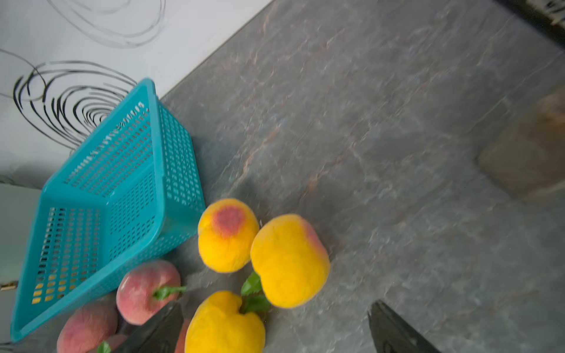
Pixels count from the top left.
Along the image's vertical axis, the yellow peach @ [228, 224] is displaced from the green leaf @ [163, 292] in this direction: up.
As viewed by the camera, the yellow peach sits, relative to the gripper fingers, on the left.
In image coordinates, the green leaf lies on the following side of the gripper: left.
